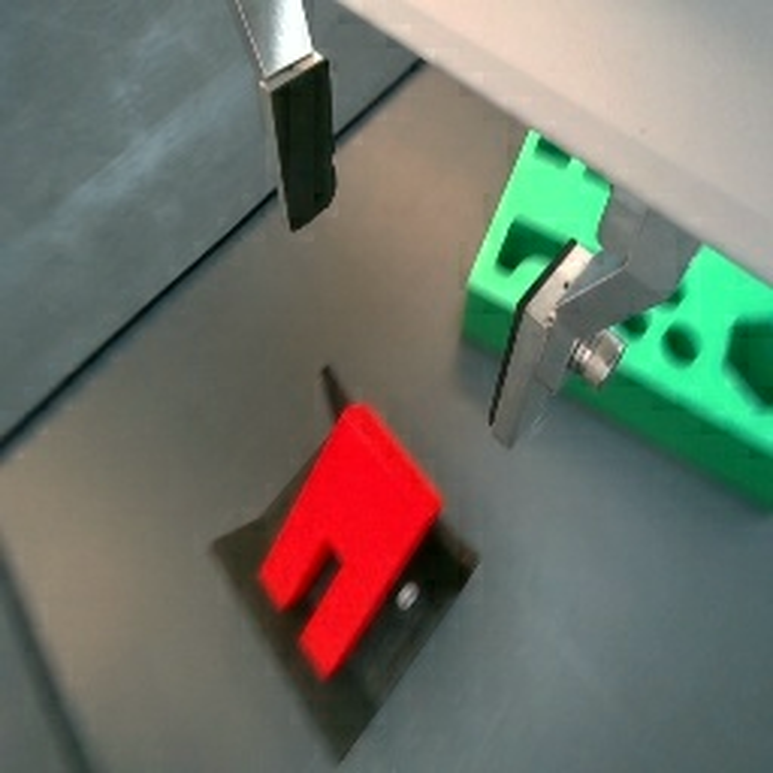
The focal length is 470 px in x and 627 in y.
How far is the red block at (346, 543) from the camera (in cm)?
25.8
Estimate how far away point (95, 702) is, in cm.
29.3
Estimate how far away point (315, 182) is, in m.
0.157
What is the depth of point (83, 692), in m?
0.295
